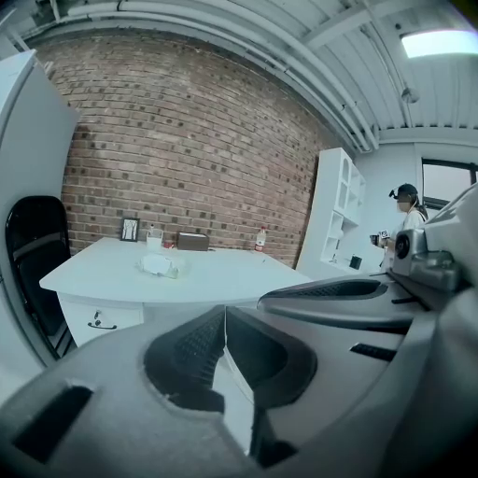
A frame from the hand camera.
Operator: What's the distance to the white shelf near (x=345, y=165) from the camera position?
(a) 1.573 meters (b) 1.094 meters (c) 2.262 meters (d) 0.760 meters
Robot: (b) 1.094 meters
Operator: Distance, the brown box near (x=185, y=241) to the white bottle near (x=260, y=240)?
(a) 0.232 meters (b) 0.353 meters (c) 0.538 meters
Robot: (c) 0.538 meters
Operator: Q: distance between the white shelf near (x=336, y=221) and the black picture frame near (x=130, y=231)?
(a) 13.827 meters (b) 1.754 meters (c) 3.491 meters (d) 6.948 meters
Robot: (b) 1.754 meters
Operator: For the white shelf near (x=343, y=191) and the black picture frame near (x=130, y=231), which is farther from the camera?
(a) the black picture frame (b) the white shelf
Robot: (b) the white shelf
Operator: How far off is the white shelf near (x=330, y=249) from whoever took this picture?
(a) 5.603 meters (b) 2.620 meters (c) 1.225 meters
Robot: (c) 1.225 meters
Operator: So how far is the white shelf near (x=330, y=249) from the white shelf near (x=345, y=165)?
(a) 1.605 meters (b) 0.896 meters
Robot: (b) 0.896 meters
